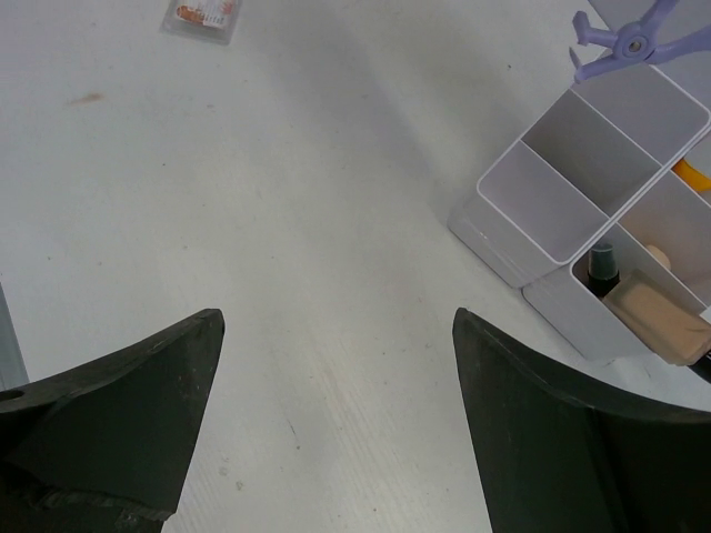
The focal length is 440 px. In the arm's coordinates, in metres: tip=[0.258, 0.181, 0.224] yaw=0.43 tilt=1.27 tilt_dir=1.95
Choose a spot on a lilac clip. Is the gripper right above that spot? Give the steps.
Lilac clip: pixel (633, 44)
Going straight down, the gripper lands at: (298, 391)
Gap right in the picture: about 0.141 m
Gap up in the picture: about 0.143 m
Picture right, in the arm's axes = (cos(yaw), sin(yaw)) = (cos(0.43), sin(0.43)) = (0.909, 0.417)
Picture up, in the arm's axes = (-sin(yaw), cos(yaw)) = (-0.417, 0.909)
Move = gap right * picture right + gap up * picture up = 0.141 * (0.909, 0.417) + 0.143 * (-0.417, 0.909) = (0.069, 0.189) m
Target = tip + move = (0.258, 0.181) + (0.069, 0.189) = (0.327, 0.370) m
Length of the move = sqrt(0.069^2 + 0.189^2) = 0.201 m
Lined up (within 0.02 m)? 0.201 >= 0.02, so no
